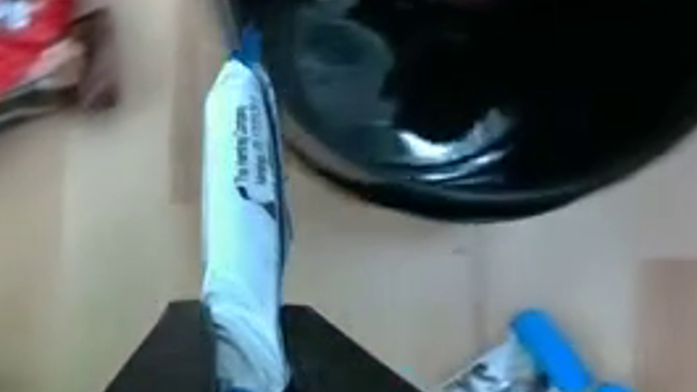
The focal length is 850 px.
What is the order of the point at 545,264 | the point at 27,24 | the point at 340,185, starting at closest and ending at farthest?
1. the point at 340,185
2. the point at 27,24
3. the point at 545,264

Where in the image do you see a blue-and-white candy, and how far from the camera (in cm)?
(238, 214), 10.7 cm

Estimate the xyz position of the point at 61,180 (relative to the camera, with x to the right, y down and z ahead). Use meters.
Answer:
(-0.116, -0.006, 0.332)

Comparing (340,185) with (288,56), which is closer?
(340,185)

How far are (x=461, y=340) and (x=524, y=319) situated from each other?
2.4 cm

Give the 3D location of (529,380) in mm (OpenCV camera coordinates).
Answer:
(64, 67, 333)

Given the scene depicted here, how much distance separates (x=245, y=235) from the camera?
0.105m

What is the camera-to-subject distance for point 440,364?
0.340 meters

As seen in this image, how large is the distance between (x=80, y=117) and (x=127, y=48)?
0.034 metres

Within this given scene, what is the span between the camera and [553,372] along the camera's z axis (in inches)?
13.16

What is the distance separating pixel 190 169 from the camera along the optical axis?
0.337m

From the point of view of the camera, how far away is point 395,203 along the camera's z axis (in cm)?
24.4

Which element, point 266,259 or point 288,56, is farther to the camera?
point 288,56

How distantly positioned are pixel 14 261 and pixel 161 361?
26.9 cm

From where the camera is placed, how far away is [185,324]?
0.096 metres

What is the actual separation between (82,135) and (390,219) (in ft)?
0.418

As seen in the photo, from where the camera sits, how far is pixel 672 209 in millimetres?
354

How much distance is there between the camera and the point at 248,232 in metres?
0.106
